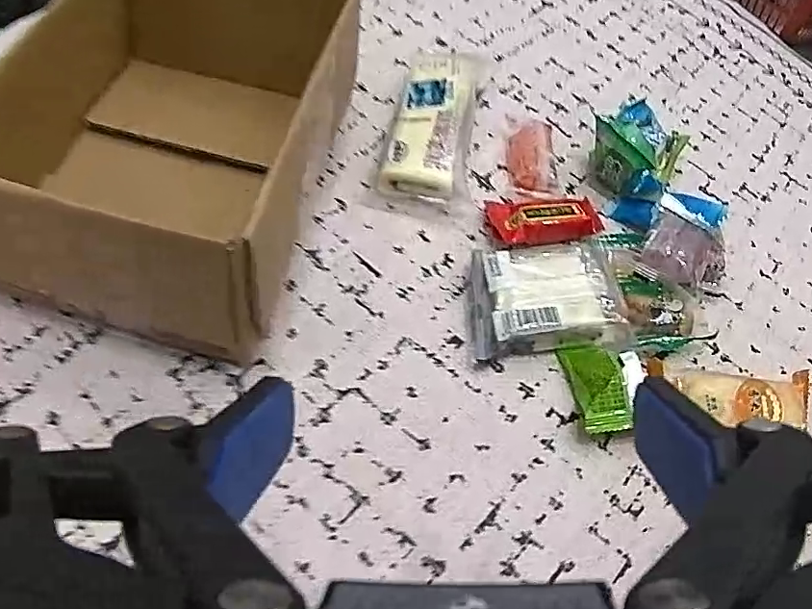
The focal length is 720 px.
If you swept your gaze across the photo from one side edge to the other, which edge, right or left, should you start from to reach the red bar as late as possible? -> Left.
If a marble started at the red bar and rolled straight toward the right edge of the photo, would it cross the photo's centre line? -> No.
